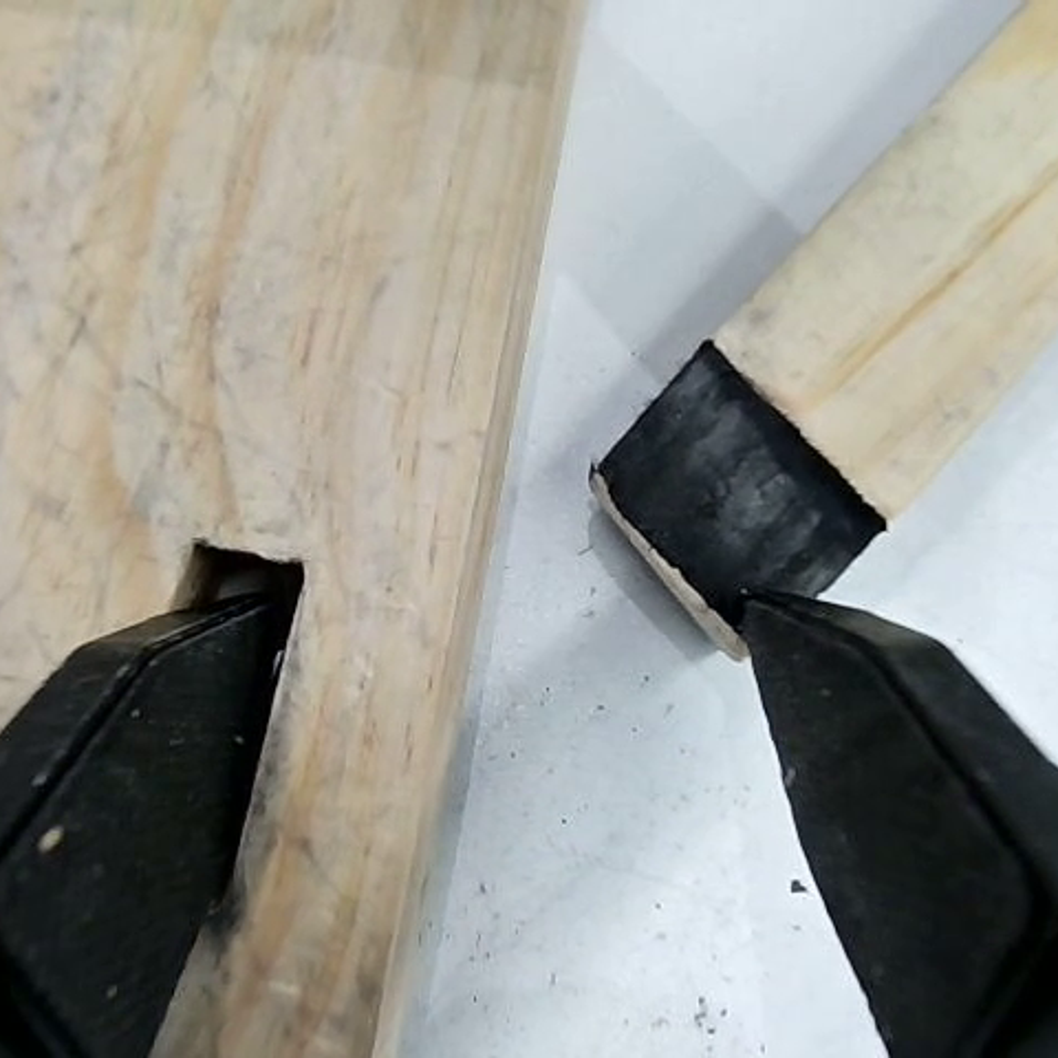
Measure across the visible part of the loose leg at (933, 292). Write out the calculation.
True size ≈ 3.5 cm
Edges: (840, 204), (1021, 375)
Size in the image = √((1021 - 840)² + (375 - 204)²) = 249 px
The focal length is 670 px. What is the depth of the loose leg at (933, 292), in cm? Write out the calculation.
Depth = focal length · true size / size in the image = 670 · 3.5 / 249 = 9.4 cm
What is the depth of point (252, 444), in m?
0.095
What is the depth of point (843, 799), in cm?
7.2
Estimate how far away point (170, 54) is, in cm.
10.9
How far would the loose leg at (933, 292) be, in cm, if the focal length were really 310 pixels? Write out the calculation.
Depth = focal length · true size / size in the image = 310 · 3.5 / 249 = 4.4 cm
